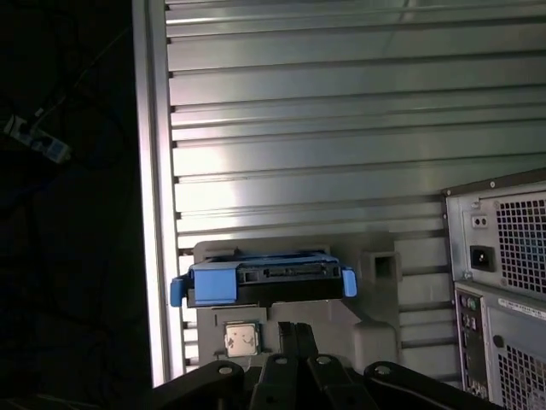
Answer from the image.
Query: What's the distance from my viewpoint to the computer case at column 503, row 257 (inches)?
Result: about 12.0 inches
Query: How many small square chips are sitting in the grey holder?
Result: There is one small square chip in the grey holder.
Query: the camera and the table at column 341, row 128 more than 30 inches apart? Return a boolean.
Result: false
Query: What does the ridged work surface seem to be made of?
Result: It seems to be made of metal, probably aluminium.
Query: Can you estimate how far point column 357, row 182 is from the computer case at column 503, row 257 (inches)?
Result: about 6.1 inches
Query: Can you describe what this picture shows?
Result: A gripper is over a grooved metal table with a grey holder carrying a blue and black drive-like part and a small square chip, with a computer case at the right and a dark floor at the left.
